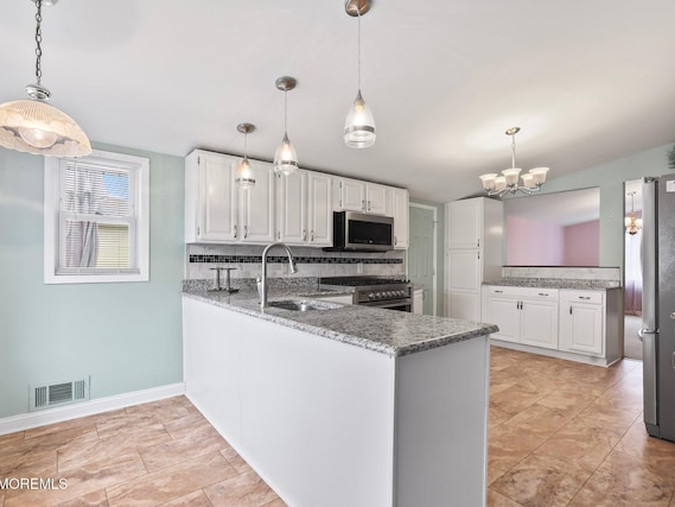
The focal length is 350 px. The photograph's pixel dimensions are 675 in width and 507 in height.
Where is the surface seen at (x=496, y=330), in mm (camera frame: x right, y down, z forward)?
(632, 307, 1402)

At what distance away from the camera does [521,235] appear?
5407 millimetres

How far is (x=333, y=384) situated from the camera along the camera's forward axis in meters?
1.34

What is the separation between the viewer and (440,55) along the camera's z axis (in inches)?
85.7

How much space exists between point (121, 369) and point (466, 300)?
4.41 m

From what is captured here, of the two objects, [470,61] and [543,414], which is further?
[543,414]

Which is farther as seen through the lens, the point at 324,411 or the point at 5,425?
the point at 5,425

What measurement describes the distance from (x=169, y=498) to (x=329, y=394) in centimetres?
112

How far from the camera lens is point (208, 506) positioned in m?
1.67

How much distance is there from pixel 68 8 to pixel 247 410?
2.14m

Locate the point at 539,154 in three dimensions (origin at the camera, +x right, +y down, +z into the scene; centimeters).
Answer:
(238, -116, 417)

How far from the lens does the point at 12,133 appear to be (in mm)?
1295

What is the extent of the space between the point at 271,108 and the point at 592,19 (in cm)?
204

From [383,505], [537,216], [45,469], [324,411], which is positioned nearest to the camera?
[383,505]

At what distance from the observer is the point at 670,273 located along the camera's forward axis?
2.30 metres

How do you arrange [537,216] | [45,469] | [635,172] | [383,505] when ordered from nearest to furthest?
[383,505] → [45,469] → [635,172] → [537,216]

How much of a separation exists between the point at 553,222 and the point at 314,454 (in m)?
5.07

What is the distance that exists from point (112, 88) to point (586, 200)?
548 centimetres

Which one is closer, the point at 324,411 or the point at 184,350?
the point at 324,411

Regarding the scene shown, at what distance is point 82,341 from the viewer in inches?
104

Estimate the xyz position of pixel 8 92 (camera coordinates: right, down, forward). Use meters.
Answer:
(-1.97, -0.97, 2.03)

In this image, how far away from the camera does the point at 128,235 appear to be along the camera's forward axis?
2890 mm

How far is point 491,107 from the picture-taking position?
295 centimetres
